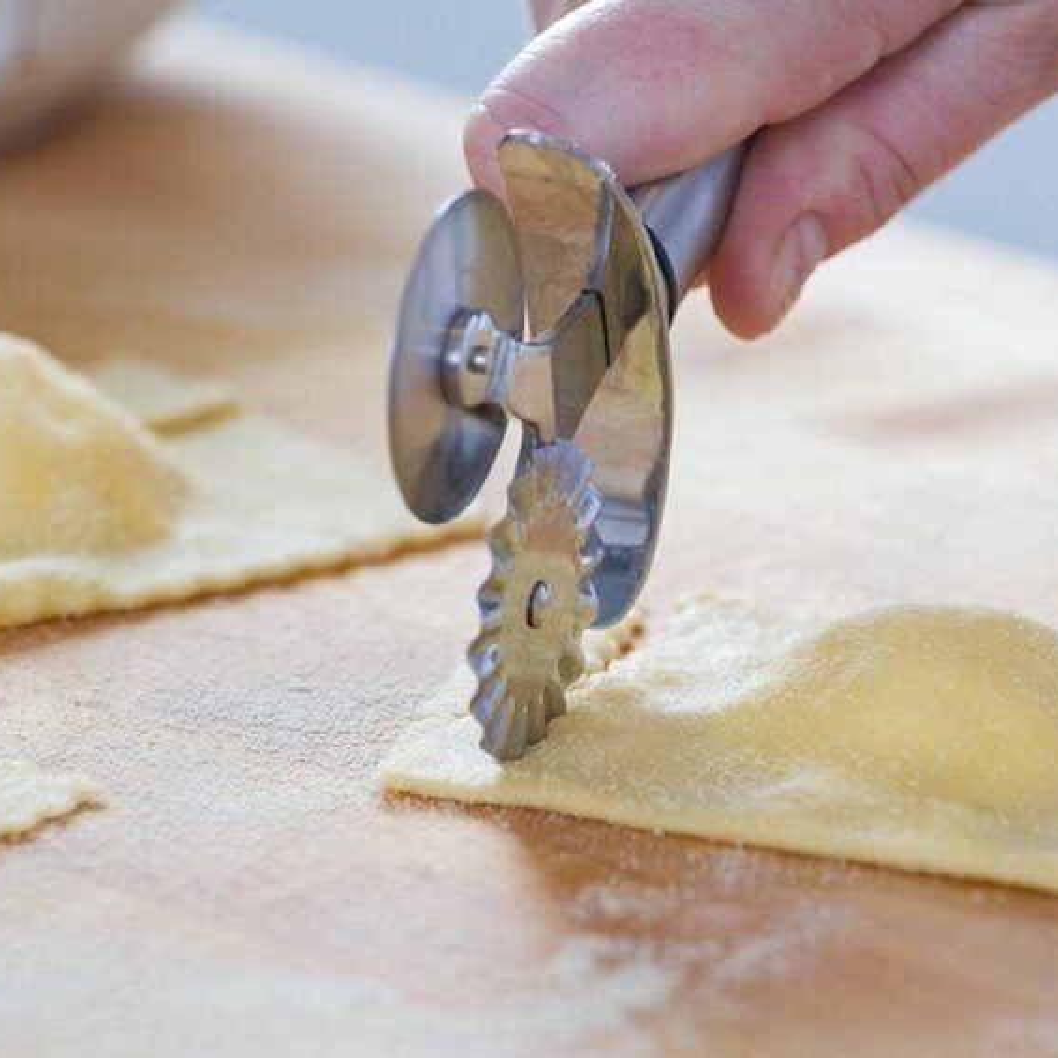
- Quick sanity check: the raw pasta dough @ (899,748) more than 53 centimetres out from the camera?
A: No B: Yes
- A
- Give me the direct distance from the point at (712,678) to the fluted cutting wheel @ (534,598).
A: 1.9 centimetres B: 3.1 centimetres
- B
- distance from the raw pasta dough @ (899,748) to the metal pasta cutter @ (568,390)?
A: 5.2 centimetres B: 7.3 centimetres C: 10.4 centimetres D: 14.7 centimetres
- A
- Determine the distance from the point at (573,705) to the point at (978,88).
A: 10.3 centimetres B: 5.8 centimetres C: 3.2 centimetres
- A
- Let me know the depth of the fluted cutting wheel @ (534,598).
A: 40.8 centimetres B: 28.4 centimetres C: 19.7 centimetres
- A
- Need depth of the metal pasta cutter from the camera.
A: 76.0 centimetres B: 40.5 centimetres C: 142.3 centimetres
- B
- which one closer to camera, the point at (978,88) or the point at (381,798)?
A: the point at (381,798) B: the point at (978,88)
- A
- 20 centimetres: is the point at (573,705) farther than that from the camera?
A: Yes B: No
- A
